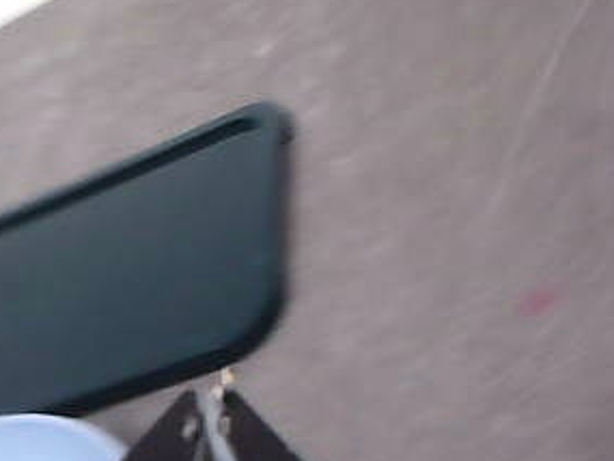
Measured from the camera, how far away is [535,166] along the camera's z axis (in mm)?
341

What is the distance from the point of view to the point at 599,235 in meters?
0.303

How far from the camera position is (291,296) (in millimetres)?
349

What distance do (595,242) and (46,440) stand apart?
0.187m

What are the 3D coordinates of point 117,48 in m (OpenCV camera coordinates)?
(-0.123, -0.119, 0.624)

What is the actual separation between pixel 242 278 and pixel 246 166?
0.250ft

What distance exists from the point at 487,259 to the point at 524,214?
2.1 cm

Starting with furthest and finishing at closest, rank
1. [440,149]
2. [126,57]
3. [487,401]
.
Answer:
[126,57]
[440,149]
[487,401]

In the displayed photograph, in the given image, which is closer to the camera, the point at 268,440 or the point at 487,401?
the point at 268,440

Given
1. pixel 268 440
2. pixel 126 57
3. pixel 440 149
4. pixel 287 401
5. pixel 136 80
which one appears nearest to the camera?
pixel 268 440

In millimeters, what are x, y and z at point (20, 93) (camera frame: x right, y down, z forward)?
(-196, -94, 652)

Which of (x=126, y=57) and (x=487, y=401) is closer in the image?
(x=487, y=401)

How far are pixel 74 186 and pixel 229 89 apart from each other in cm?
9.5

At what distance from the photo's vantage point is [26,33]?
0.749 m

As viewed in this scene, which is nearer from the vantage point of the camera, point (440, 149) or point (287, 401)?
point (287, 401)

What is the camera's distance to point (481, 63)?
40.5cm

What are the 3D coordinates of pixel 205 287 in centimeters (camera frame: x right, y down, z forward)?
(-3.8, 2.2, 36.6)

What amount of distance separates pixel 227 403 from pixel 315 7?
1.390 feet

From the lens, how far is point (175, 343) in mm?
348

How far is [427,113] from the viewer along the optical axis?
39.7 cm

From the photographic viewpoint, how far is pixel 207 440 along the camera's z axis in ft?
0.367

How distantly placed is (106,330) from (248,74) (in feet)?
0.601

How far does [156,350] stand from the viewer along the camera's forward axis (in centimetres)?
35.1
